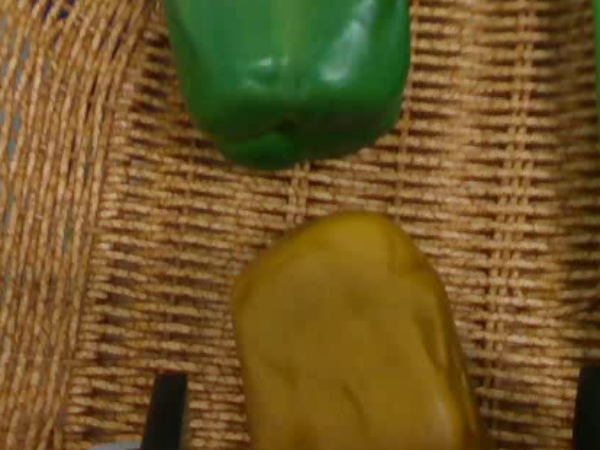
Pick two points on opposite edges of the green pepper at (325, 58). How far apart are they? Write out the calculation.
Real size: about 5.3 cm
Edges: (176, 58), (409, 58)
Apparent size = 409 - 176 = 233 px
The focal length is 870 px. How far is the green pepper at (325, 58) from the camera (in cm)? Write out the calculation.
Distance = focal length * real size / apparent size = 870 * 5.3 / 233 = 19.8 cm
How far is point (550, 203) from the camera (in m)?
0.228
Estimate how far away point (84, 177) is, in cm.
24.4
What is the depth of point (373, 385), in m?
0.187
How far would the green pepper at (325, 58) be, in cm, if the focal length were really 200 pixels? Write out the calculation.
Distance = focal length * real size / apparent size = 200 * 5.3 / 233 = 4.5 cm
